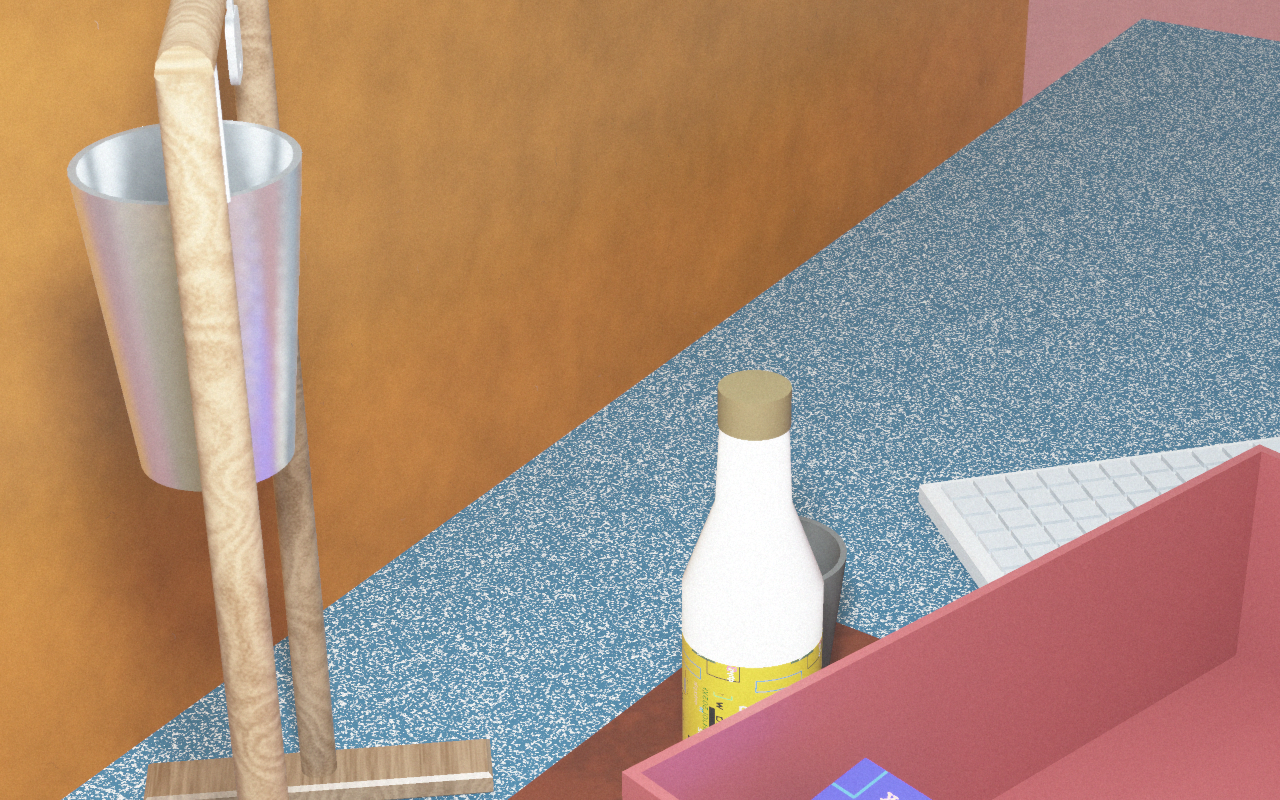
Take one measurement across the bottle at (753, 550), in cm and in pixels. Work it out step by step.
True span ≈ 14.2 cm
Edge pixels: (753, 370), (753, 704)
Span in pixels = 704 − 370 = 334 px
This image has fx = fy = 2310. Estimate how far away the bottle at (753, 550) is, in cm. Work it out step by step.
Depth = focal length × true span ÷ span in pixels = 2310 × 14.2 ÷ 334 = 98.2 cm
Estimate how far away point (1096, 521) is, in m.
1.257
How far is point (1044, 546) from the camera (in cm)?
123.4
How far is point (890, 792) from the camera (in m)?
0.926
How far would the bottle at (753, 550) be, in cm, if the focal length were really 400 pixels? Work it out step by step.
Depth = focal length × true span ÷ span in pixels = 400 × 14.2 ÷ 334 = 17.0 cm
